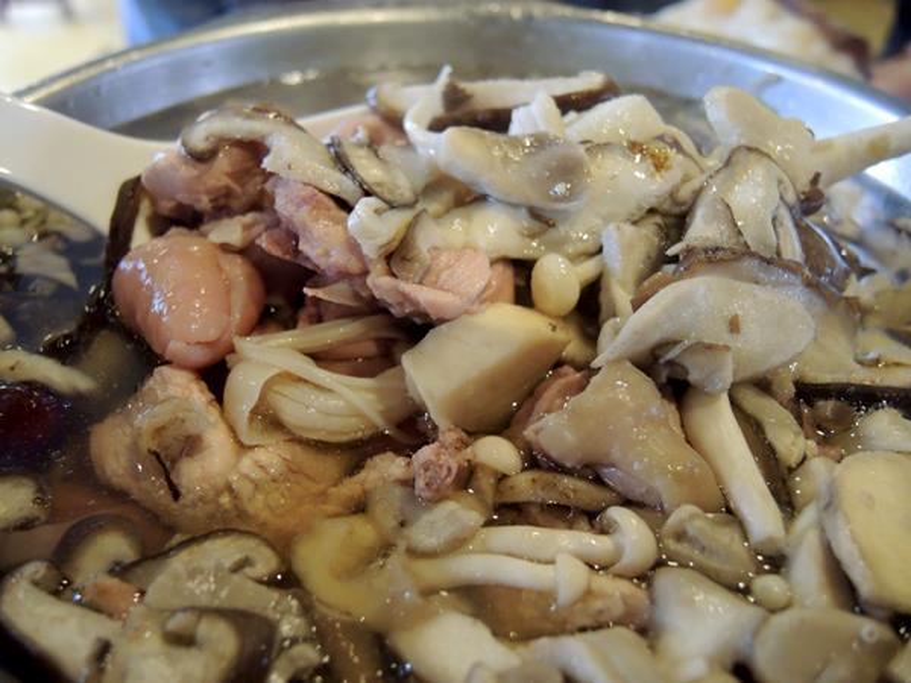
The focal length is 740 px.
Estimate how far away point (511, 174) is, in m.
0.24
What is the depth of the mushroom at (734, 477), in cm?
19.0
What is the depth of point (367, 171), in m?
0.25
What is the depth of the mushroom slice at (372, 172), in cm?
25.2
